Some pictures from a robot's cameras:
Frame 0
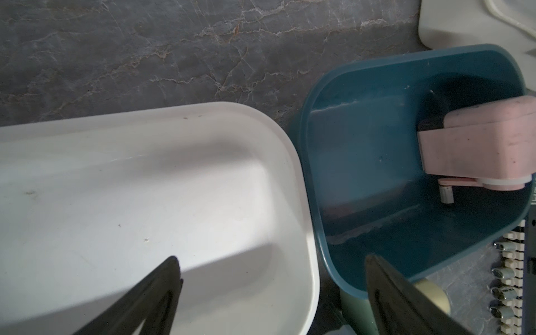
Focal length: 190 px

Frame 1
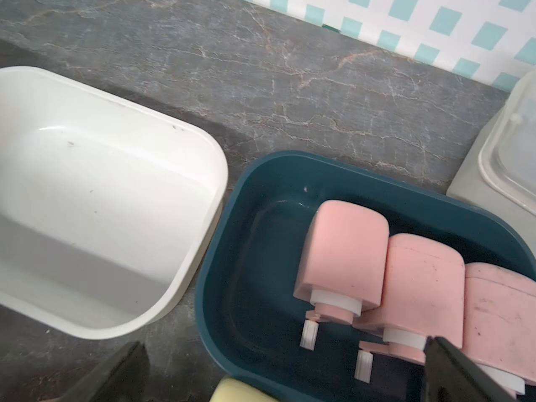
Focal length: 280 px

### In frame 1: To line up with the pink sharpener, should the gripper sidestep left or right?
right

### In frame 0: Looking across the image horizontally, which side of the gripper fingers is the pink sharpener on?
right

